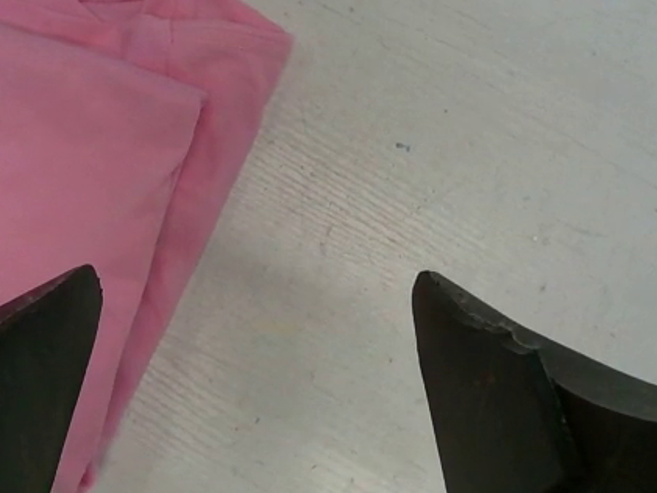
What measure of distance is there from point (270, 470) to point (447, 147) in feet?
0.58

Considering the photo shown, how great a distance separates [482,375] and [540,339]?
1.2cm

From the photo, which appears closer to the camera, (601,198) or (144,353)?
(144,353)

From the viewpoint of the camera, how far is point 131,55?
261 mm

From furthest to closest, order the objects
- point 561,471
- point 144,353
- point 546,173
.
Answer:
point 546,173, point 144,353, point 561,471

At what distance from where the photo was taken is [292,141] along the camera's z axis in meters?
0.29

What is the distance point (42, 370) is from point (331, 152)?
201 mm

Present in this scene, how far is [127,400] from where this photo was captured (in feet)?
0.93

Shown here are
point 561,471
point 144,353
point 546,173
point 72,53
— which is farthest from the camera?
point 546,173

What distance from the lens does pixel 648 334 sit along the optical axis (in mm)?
309

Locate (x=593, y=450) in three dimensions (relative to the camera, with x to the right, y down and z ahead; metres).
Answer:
(0.030, 0.023, 0.072)

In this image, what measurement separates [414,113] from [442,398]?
0.19 m

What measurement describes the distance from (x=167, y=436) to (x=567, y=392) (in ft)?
0.80

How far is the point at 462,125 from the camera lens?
301 millimetres

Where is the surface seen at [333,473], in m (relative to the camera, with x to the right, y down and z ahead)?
(0.002, 0.108, 0.296)

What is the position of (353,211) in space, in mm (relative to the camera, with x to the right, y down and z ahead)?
(12, -17, 296)

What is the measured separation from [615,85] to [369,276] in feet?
0.51

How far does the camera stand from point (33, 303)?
114 mm

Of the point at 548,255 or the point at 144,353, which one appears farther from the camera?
the point at 548,255

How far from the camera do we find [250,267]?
0.29 meters

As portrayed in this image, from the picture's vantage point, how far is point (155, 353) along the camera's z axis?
0.29m

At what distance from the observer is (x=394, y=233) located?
0.977ft
